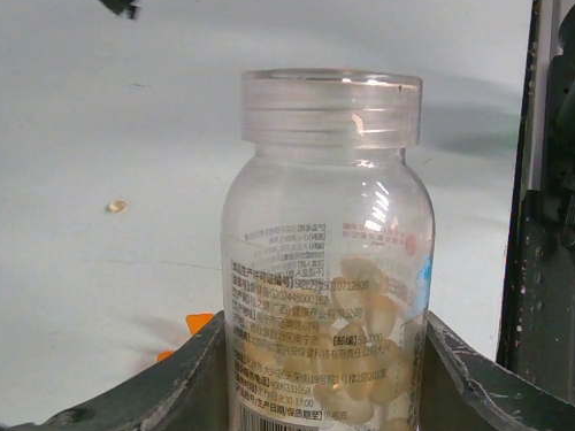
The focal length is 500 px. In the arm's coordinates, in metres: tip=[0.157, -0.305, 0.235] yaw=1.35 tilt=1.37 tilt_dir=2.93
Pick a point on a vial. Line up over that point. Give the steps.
Vial: at (328, 218)
Where the gripper would land: (331, 323)
Error right in the image ≈ 0.003 m
Error up in the image ≈ -0.001 m
Image right, in the arm's axes = (cos(yaw), sin(yaw)) = (cos(1.35), sin(1.35)) = (0.219, 0.976)
Image up, in the arm's axes = (-sin(yaw), cos(yaw)) = (-0.976, 0.219)
Move = error right · image right + error up · image up = 0.003 · (0.219, 0.976) + (-0.001) · (-0.976, 0.219) = (0.002, 0.003) m
Target = tip + move = (0.157, -0.305) + (0.002, 0.003) = (0.159, -0.302) m
Length of the move = √(0.002² + 0.003²) = 0.004 m
Already lined up (within 0.02 m)? 0.004 < 0.02, so yes
